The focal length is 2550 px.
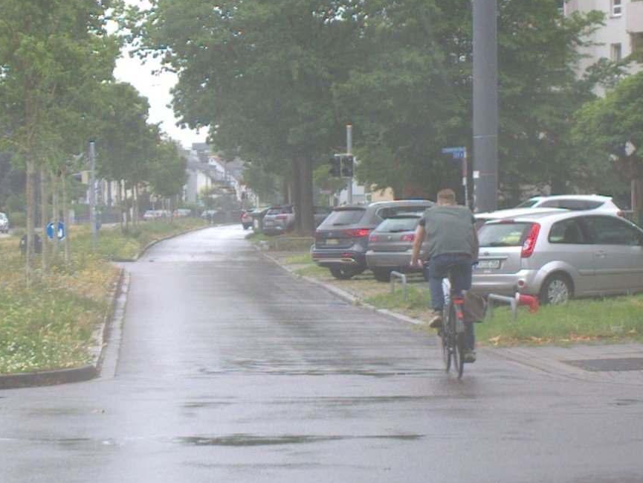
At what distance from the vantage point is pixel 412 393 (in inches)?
827

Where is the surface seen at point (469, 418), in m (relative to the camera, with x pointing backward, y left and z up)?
(-18.58, -1.07, -1.28)

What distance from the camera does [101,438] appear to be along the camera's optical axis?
72.2 feet

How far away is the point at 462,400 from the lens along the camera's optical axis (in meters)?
20.3

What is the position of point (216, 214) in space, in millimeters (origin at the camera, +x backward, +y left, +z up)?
(-22139, 909, 229)

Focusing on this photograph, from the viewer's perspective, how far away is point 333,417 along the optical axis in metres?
18.7

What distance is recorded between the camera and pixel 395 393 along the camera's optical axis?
69.7ft

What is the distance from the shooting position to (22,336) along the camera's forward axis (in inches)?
943

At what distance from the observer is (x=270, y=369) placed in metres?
24.6

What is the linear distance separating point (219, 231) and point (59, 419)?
2148 mm

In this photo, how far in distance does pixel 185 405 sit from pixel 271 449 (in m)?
5.85

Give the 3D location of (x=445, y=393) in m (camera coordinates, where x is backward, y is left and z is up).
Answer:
(-21.30, -1.03, -1.26)

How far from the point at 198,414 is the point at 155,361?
12.4 ft

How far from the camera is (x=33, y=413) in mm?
22401

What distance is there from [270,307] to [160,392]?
1.61m

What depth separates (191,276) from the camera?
22299 mm

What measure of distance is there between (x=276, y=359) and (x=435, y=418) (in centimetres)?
401

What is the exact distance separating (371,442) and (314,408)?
2649mm
